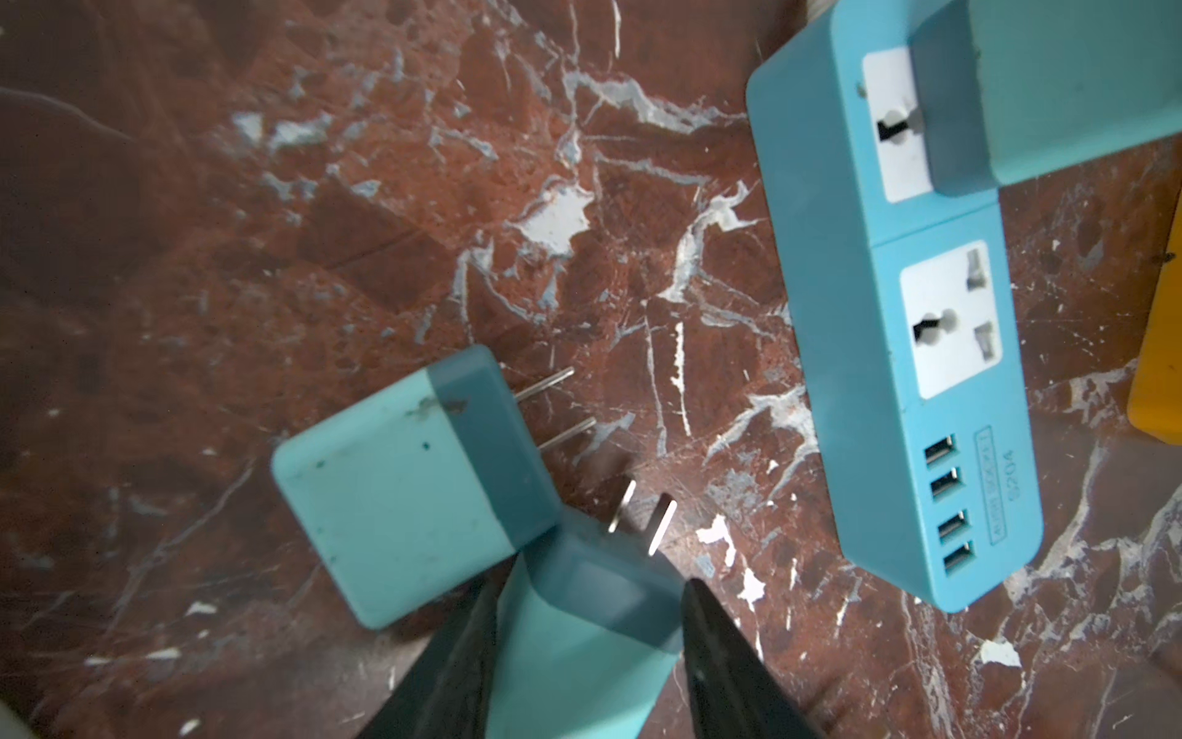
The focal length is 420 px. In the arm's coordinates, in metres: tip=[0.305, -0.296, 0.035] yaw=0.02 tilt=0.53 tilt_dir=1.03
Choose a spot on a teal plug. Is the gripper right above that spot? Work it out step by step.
Teal plug: at (416, 483)
Where the gripper would land: (589, 601)
Offset right in the picture ≈ -0.035 m
Offset up in the picture ≈ 0.030 m
Picture right, in the arm's axes = (cos(yaw), sin(yaw)) = (cos(0.02), sin(0.02)) = (1.000, 0.020)
Picture up, in the arm's axes = (-sin(yaw), cos(yaw)) = (-0.020, 1.000)
Move = offset right × picture right + offset up × picture up = -0.035 × (1.000, 0.020) + 0.030 × (-0.020, 1.000) = (-0.036, 0.029) m
New position = tip + move = (0.305, -0.296) + (-0.036, 0.029) = (0.269, -0.267) m
Distance to move = √((-0.036)² + 0.029²) = 0.046 m
Lined up (within 0.02 m)? 0.046 ≥ 0.02, so no
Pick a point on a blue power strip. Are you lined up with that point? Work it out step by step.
Blue power strip: at (892, 255)
Where the gripper would land: (589, 601)
Offset right in the picture ≈ 0.080 m
Offset up in the picture ≈ 0.076 m
Picture right, in the arm's axes = (cos(yaw), sin(yaw)) = (cos(0.02), sin(0.02)) = (1.000, 0.020)
Picture up, in the arm's axes = (-sin(yaw), cos(yaw)) = (-0.020, 1.000)
Move = offset right × picture right + offset up × picture up = 0.080 × (1.000, 0.020) + 0.076 × (-0.020, 1.000) = (0.078, 0.078) m
New position = tip + move = (0.305, -0.296) + (0.078, 0.078) = (0.383, -0.218) m
Distance to move = √(0.078² + 0.078²) = 0.110 m
Lined up (within 0.02 m)? 0.110 ≥ 0.02, so no
